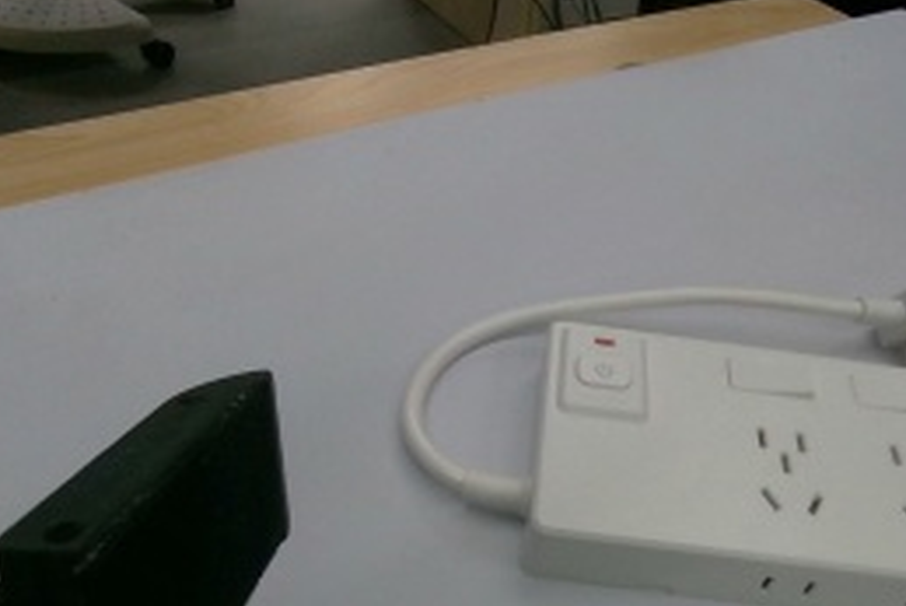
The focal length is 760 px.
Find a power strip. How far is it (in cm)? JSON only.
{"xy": [739, 464], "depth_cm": 23.3}
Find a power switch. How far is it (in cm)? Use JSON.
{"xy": [599, 380], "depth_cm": 24.7}
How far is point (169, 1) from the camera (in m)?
1.871
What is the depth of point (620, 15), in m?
1.791
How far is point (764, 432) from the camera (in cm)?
24.4
